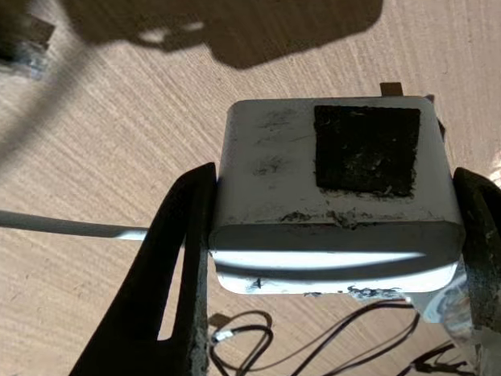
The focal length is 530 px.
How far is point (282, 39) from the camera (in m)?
0.18
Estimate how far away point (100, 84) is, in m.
0.16
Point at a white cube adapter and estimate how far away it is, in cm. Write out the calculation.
Location: (337, 215)
Edges: (215, 201), (455, 195)
Size in pixels = √((455 − 215)² + (201 − 195)²) = 240 px
True size ≈ 5.4 cm
Distance from the camera = focal length × true size / size in pixels = 530 × 5.4 / 240 = 11.9 cm
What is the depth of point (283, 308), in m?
0.31
